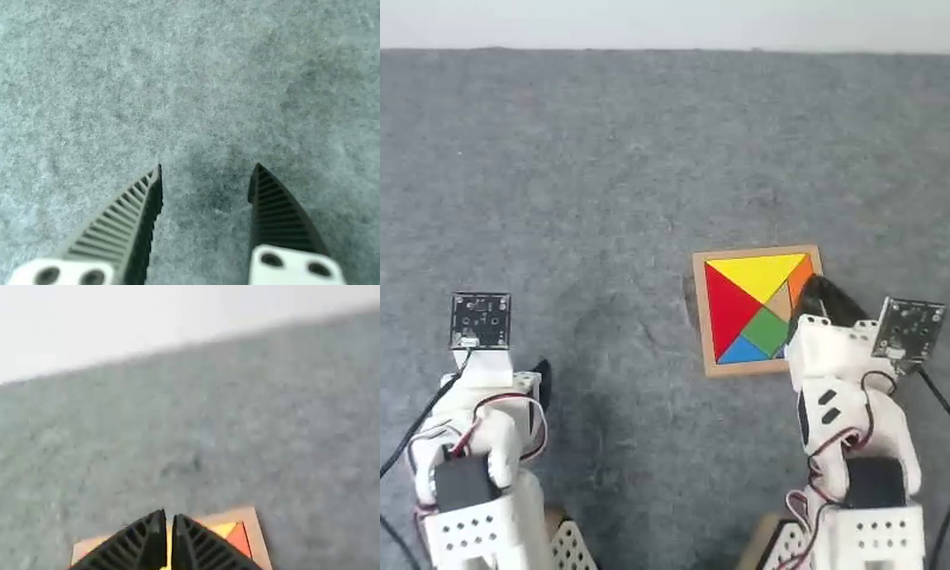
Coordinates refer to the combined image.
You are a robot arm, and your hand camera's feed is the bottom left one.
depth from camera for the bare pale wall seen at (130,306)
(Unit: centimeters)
About 41.4 centimeters.
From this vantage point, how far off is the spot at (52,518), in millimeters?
That's 270 millimeters.
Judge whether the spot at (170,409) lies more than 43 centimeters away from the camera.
No.
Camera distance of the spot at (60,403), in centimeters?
I'd estimate 38.8 centimeters.
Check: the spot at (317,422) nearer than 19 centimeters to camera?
No.
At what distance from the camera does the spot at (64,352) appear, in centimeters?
Depth: 44.6 centimeters.
